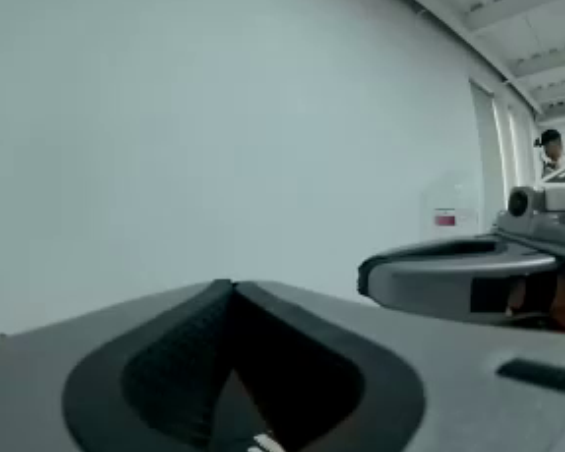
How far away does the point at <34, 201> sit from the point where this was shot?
67.7 cm
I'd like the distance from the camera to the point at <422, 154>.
191.3 cm
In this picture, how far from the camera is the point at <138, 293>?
90.2 cm
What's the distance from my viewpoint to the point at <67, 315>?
77.5 cm
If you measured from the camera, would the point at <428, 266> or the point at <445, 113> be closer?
the point at <428, 266>
